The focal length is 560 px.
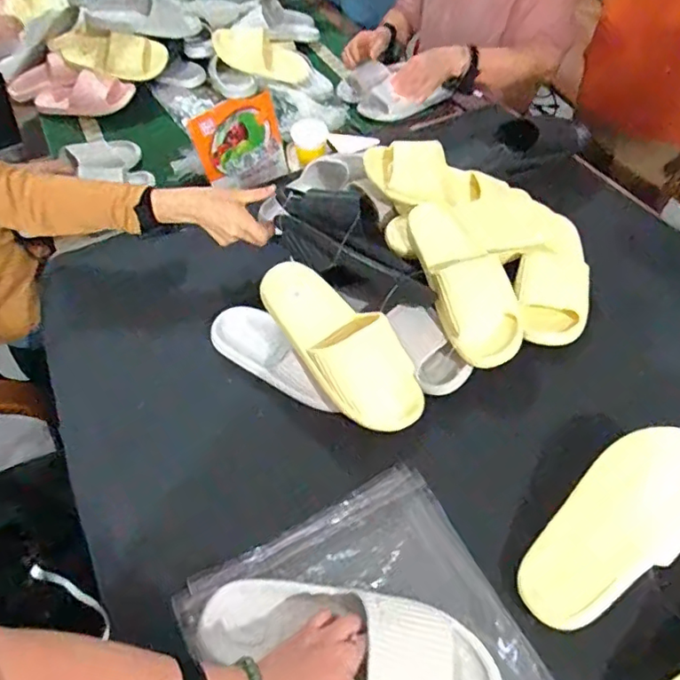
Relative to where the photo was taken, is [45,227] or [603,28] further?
[603,28]

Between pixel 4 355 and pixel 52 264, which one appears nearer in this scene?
pixel 52 264

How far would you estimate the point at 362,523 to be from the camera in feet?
2.098

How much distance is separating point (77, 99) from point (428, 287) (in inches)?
44.55

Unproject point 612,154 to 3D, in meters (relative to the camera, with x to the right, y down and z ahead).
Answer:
(0.620, -0.423, 1.248)

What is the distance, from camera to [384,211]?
903 mm

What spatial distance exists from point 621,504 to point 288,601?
354 millimetres

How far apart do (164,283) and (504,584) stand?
68.4cm

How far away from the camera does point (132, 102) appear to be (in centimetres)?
131.0

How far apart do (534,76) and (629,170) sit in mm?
304

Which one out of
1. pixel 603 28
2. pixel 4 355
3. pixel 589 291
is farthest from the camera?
pixel 4 355

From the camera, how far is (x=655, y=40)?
3.647ft

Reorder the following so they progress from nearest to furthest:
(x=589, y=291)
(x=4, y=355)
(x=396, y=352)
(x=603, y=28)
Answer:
(x=396, y=352)
(x=589, y=291)
(x=603, y=28)
(x=4, y=355)

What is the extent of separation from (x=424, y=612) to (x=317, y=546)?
0.445 feet

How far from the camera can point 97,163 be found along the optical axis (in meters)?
1.191

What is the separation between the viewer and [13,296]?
3.805 feet

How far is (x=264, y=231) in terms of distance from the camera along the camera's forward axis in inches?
33.10

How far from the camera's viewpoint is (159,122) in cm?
131.9

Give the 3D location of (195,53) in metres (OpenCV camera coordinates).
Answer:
(-0.364, -0.724, 1.384)

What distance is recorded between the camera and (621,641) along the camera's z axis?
0.549 metres

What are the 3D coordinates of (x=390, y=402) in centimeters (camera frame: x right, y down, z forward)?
(6.3, 7.8, 70.3)

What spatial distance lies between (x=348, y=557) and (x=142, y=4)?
4.471ft

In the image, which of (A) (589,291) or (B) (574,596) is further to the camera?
(A) (589,291)
